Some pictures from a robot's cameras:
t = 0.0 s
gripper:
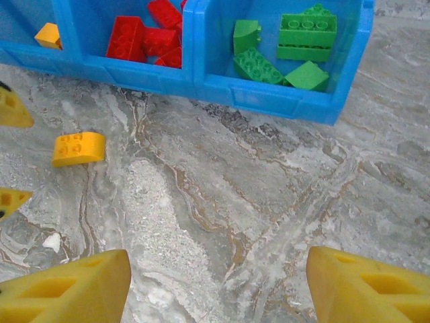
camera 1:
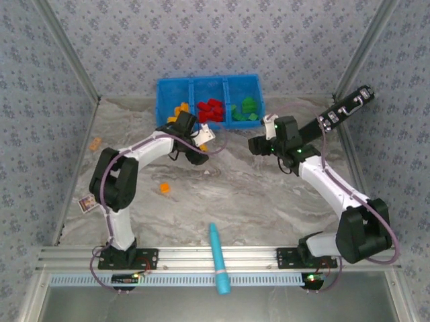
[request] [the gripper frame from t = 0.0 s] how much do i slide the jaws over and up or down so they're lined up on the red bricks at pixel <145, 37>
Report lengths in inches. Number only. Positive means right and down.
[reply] [-3.7, -2.9]
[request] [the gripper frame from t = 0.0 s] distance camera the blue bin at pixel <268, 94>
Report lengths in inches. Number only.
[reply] 10.3
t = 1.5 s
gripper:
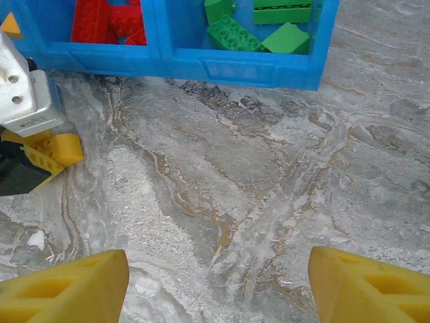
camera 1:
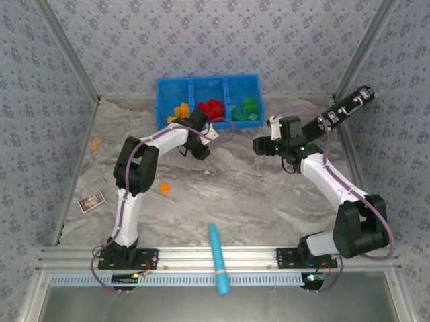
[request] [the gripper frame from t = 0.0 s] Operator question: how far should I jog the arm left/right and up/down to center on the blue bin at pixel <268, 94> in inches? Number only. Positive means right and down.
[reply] [2.1, -0.8]
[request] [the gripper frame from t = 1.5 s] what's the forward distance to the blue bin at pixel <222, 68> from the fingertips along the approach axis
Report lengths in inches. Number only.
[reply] 7.7
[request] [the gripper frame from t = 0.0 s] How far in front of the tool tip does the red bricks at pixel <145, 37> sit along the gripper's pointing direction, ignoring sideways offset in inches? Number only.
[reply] 12.2
